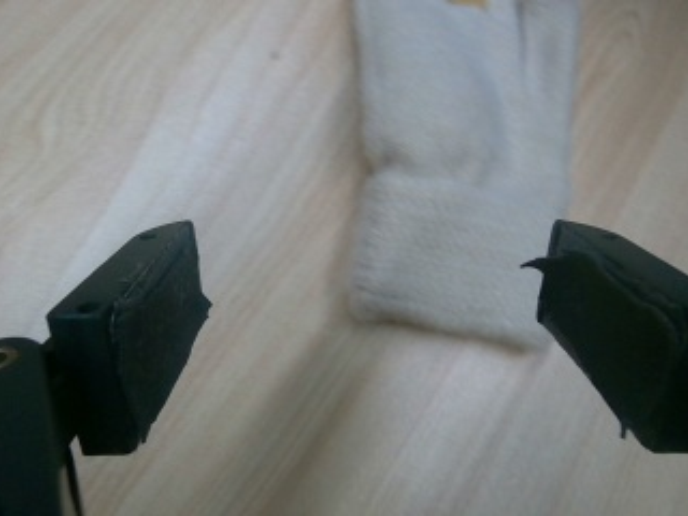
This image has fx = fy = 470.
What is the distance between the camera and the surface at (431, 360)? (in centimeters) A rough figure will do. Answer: about 16 cm
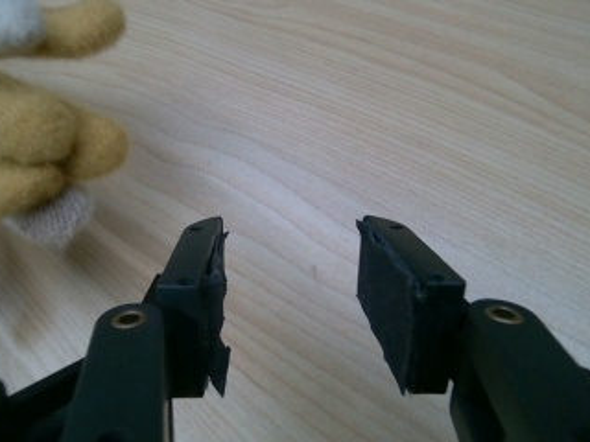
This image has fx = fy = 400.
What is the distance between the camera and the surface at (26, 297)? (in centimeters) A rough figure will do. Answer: about 17 cm
